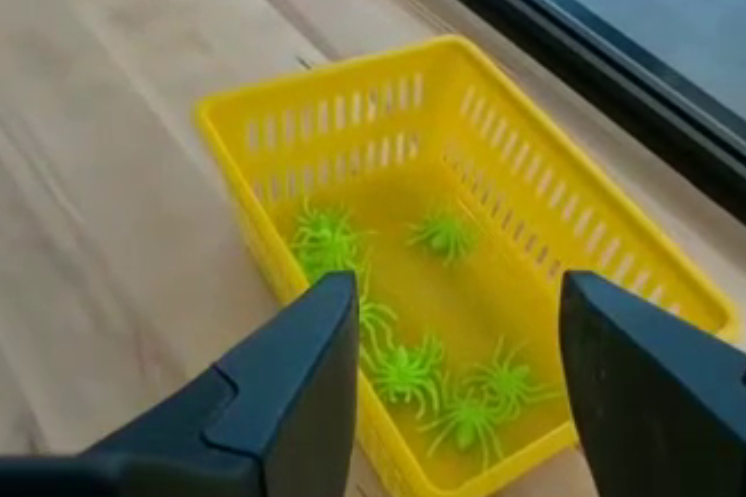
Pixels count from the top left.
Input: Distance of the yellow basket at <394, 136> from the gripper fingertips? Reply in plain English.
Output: It measures 19.7cm.
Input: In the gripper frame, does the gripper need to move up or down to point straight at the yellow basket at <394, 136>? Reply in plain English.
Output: Shift down.
